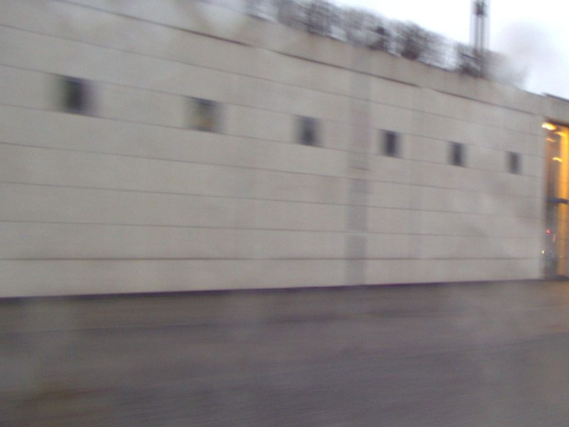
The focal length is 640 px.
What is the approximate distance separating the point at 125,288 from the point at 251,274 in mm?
2550

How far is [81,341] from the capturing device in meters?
7.73

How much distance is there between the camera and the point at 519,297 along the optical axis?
13.7 m

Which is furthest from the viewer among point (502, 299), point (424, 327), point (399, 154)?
point (399, 154)

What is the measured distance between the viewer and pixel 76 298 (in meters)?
11.5

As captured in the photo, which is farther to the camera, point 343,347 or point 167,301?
point 167,301

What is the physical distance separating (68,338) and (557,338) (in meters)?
6.41

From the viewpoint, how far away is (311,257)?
1421 cm

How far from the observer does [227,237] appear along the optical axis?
43.3 feet

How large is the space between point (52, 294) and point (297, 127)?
5.83m

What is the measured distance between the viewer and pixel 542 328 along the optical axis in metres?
9.41

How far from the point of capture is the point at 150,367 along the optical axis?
1215 centimetres

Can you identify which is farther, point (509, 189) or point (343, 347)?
point (509, 189)

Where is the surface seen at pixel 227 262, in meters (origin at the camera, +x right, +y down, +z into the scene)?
(-1.10, 0.95, 13.17)

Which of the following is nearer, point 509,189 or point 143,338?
point 143,338

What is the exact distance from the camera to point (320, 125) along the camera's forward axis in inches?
564

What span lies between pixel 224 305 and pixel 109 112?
389 centimetres

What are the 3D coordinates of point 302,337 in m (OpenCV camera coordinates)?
(0.25, 1.55, 8.37)

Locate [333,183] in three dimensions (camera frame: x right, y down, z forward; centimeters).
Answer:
(115, -65, 1457)

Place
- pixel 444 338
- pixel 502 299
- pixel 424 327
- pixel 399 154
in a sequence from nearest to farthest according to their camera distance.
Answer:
pixel 444 338 < pixel 424 327 < pixel 502 299 < pixel 399 154

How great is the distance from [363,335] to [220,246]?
5.18 m

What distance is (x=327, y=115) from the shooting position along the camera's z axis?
14.5m

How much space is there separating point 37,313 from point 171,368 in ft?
10.6
